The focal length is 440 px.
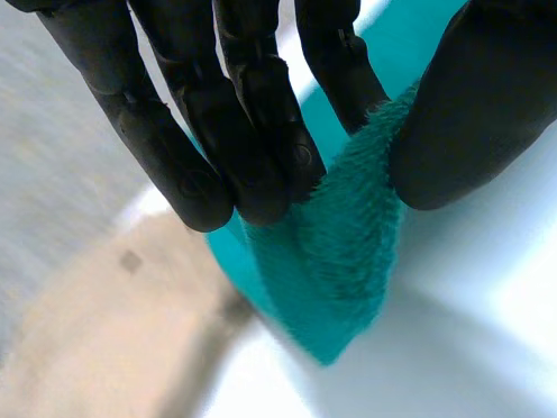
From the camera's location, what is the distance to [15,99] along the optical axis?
1.876 feet

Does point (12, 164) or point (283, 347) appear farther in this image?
point (12, 164)

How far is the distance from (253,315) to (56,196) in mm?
450

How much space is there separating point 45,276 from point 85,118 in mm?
228

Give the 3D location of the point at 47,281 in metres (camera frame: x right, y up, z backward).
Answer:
(-0.325, -0.103, -0.639)

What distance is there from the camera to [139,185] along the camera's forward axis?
0.662 m

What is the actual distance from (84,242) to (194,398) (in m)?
0.454

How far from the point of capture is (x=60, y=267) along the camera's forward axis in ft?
2.106

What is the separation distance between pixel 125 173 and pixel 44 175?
10.1 centimetres

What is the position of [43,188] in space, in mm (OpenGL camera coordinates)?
(-312, 27, -609)

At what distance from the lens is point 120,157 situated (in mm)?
643

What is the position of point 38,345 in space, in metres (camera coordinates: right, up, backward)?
(-0.192, -0.110, -0.360)

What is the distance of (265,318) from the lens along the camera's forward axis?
10.70 inches

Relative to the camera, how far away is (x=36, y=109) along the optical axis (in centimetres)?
58.4

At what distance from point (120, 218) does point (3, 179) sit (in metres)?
0.148

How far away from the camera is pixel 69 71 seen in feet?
1.937

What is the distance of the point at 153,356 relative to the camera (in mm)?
281

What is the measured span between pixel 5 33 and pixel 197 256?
0.429 metres

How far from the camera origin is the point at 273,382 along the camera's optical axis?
0.792 feet
